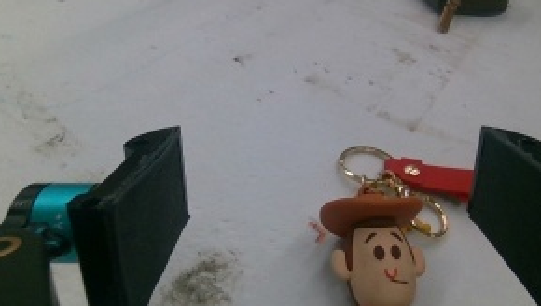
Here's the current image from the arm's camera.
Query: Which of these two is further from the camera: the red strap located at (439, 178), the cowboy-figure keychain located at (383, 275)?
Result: The more distant is the red strap.
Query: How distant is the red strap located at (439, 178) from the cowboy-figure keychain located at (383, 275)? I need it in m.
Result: It's about 0.074m.
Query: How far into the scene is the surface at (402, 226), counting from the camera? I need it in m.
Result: 0.163m or so.
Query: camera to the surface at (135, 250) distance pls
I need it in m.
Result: The depth is 0.077m.
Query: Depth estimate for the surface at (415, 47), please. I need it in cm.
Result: 29.1cm from the camera.
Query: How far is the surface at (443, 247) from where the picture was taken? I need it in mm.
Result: The camera is 175mm from the surface at (443, 247).
